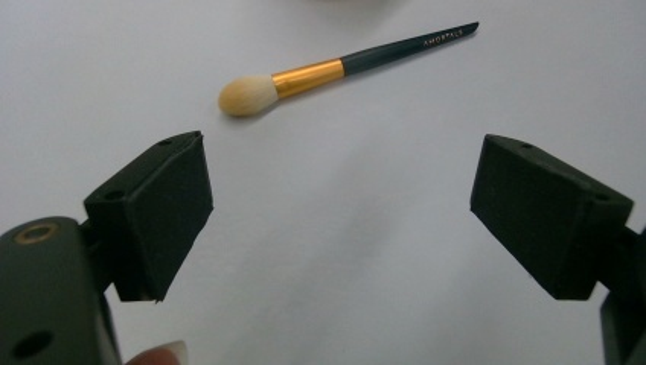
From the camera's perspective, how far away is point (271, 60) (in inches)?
9.17

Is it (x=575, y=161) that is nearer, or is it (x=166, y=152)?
(x=166, y=152)

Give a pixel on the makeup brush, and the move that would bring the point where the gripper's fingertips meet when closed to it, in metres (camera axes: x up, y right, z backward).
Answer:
[335, 69], offset (0.069, 0.004, -0.107)

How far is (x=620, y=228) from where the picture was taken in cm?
6.7

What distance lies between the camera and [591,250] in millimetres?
69

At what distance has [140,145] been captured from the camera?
21.0cm

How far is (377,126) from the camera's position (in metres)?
0.207

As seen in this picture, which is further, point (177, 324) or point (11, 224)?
point (11, 224)

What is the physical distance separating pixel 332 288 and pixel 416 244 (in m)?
0.050

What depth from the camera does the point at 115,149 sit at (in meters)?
0.209

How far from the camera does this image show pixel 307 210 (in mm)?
186

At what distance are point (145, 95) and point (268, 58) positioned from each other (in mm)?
88

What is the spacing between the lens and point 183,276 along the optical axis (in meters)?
0.174

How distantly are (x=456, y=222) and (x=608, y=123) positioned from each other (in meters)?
0.119

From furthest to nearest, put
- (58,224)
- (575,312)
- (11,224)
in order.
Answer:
1. (11,224)
2. (575,312)
3. (58,224)

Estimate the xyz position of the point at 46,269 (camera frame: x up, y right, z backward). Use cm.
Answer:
(-1.5, -4.6, -5.5)

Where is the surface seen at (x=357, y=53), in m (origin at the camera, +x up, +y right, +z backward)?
(0.086, 0.023, -0.219)

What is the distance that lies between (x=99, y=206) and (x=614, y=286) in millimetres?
103
